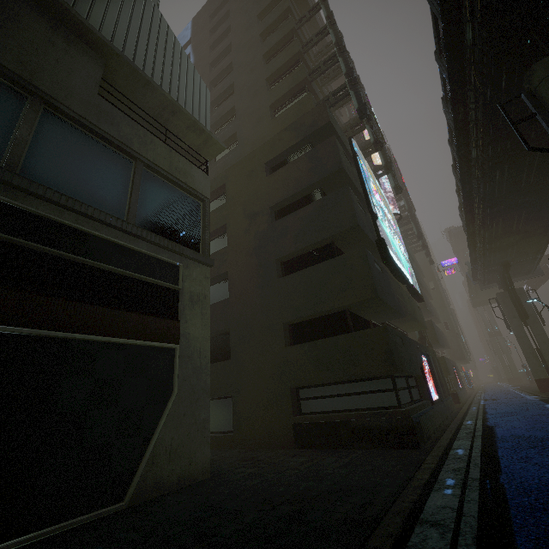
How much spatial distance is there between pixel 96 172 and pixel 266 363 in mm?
8744

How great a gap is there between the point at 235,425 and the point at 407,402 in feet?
22.0

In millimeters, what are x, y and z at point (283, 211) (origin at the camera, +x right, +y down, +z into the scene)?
(458, -3205, 13953)

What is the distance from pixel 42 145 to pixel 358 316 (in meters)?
11.4

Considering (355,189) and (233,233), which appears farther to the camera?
(233,233)

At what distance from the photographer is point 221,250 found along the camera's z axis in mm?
15156

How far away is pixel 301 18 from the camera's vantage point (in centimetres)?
2039

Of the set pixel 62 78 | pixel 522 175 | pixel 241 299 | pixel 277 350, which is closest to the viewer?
pixel 62 78

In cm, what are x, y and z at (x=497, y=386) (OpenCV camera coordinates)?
(3956, 1982, 4859)

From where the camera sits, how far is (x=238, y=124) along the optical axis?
20.5 m

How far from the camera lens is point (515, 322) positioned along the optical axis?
84.1 ft

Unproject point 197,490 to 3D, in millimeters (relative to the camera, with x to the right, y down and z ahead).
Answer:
(-1689, 4746, 6039)

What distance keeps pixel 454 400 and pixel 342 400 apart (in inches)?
653

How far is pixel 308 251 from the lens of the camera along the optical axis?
485 inches

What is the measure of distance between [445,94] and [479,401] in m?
21.6

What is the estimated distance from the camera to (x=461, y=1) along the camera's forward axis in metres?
8.16

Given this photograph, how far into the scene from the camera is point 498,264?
25.6 metres

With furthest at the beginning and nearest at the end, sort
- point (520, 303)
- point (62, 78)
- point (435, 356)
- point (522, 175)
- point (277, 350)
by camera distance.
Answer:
1. point (520, 303)
2. point (435, 356)
3. point (522, 175)
4. point (277, 350)
5. point (62, 78)

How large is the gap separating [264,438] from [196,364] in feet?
16.0

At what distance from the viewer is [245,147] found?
19094 millimetres

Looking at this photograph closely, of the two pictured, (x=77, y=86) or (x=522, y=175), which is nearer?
(x=77, y=86)

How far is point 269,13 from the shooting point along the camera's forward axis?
2262 centimetres

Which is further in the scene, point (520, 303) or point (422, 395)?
point (520, 303)
